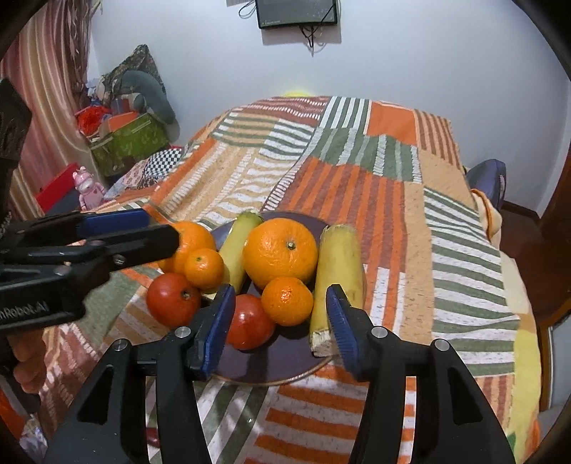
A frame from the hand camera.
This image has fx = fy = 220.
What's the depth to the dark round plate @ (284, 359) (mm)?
About 153 mm.
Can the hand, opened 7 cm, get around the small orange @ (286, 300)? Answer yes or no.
yes
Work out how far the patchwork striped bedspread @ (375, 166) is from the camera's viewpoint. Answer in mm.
Estimated at 326 mm.
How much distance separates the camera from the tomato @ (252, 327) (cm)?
Maybe 15.0 cm.
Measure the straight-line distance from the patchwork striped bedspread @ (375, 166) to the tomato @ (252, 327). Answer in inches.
roughly 12.1 in
